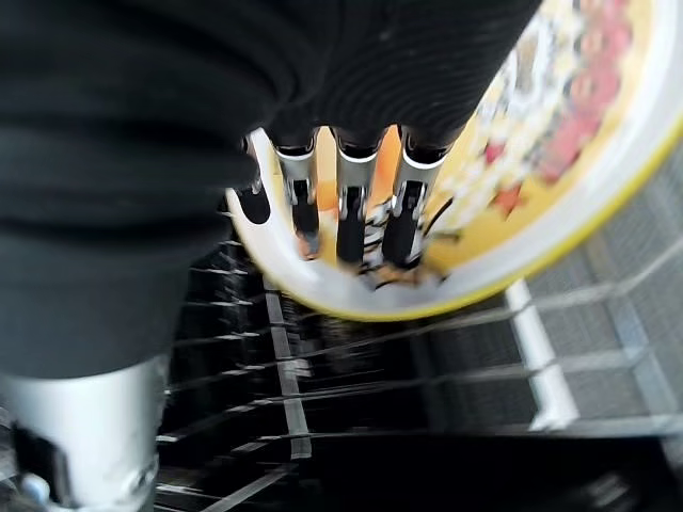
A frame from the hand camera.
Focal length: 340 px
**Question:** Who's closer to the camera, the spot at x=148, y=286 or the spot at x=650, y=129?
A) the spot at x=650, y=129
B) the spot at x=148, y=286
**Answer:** B) the spot at x=148, y=286

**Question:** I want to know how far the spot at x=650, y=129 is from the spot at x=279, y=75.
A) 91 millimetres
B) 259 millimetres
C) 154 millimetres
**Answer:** C) 154 millimetres

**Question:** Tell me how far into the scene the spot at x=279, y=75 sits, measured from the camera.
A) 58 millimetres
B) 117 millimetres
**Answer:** A) 58 millimetres

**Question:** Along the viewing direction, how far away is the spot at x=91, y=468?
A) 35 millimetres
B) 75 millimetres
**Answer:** B) 75 millimetres

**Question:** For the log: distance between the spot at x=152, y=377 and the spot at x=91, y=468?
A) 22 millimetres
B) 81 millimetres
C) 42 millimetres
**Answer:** A) 22 millimetres

